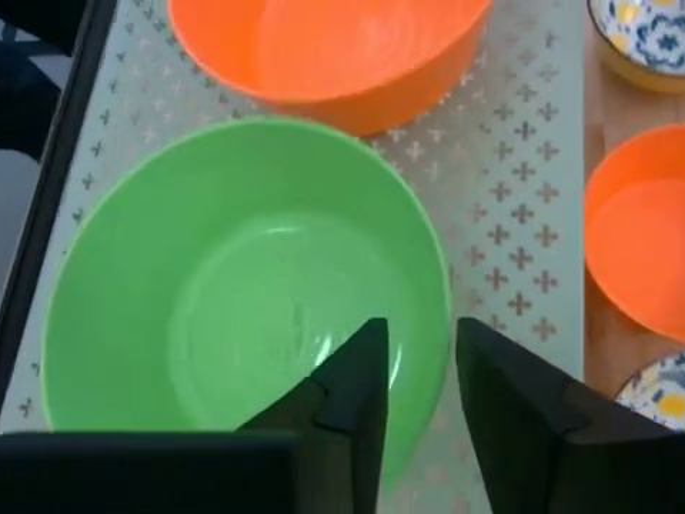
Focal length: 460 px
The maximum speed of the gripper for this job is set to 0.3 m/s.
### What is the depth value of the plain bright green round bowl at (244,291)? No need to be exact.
~0.17 m

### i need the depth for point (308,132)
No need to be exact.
~0.14 m

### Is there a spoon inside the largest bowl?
No, there is no spoon inside the largest bowl.

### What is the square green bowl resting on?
The green bowl is round, not square; it rests on a pale patterned surface.

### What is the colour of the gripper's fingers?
The gripper's fingers are black.

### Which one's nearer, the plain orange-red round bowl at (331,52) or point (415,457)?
point (415,457)

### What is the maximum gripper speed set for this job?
The maximum gripper speed is set to 0.3 m/s.

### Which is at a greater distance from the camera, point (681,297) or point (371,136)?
point (681,297)

